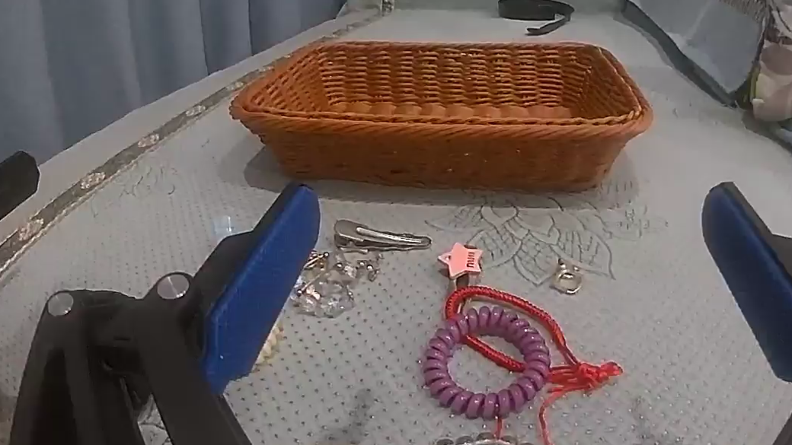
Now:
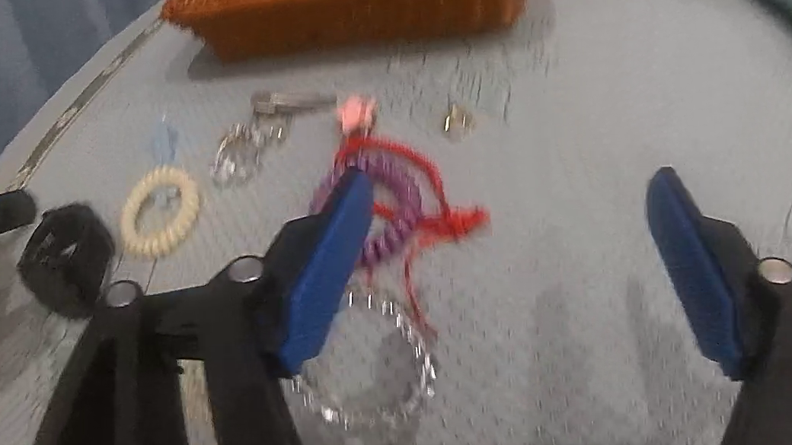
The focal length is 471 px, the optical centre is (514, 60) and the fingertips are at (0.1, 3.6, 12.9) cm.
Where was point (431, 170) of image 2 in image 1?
[550, 324]
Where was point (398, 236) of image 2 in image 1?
[534, 390]
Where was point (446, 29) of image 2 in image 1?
[537, 184]
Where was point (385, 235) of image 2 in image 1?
[520, 387]
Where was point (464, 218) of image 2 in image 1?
[597, 374]
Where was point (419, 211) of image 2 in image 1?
[548, 365]
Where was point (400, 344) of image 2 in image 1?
out of view
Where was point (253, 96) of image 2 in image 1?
[336, 221]
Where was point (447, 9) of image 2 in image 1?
[541, 166]
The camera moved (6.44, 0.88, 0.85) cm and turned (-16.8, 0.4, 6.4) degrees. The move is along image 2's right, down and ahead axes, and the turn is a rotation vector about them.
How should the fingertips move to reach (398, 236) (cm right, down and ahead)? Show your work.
In image 1: (534, 390)
Lens distortion: too large to triangulate
Depth ~ 17.5 cm
Right of the camera ~ -4.6 cm
Down from the camera ~ 7.1 cm
From the fingertips = (right, down, depth) - fingertips = (-4.6, 7.1, 17.5) - (0.1, 3.6, 12.9) = (-4.7, 3.5, 4.6) cm
Would the fingertips close on that exact spot? no
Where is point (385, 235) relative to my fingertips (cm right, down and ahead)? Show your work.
In image 1: (520, 387)
Lens distortion: too large to triangulate
Depth ~ 17.6 cm
Right of the camera ~ -5.2 cm
Down from the camera ~ 7.1 cm
From the fingertips = (right, down, depth) - fingertips = (-5.2, 7.1, 17.6) - (0.1, 3.6, 12.9) = (-5.3, 3.5, 4.7) cm
Would the fingertips close on that exact spot? no
